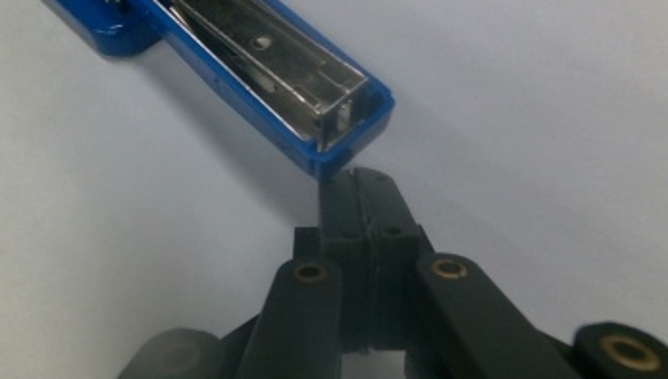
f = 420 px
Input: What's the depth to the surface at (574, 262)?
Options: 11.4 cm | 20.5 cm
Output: 11.4 cm
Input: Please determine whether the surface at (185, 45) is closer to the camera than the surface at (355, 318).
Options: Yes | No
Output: No
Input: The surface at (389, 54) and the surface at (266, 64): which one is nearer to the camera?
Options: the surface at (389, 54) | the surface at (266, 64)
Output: the surface at (266, 64)
